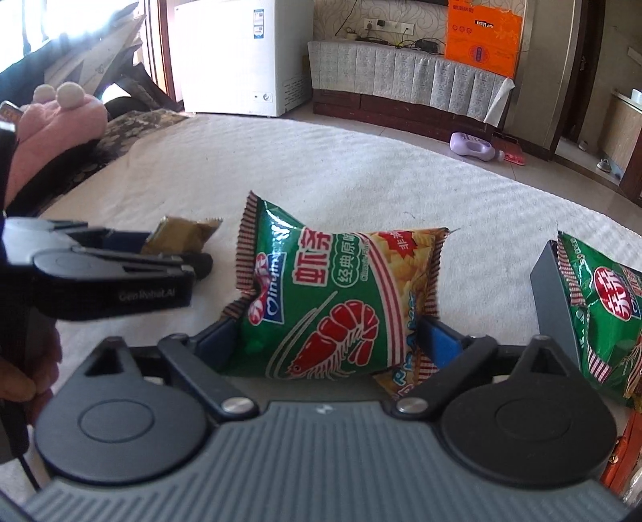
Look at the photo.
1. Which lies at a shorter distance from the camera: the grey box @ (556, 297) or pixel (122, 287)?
Pixel (122, 287).
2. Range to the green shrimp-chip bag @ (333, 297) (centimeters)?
12 centimeters.
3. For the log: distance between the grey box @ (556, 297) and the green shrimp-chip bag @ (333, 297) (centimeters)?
17 centimeters.
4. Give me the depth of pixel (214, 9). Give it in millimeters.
1300 millimeters.
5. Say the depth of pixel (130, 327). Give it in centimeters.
17 centimeters.
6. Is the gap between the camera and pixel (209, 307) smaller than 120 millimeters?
No.
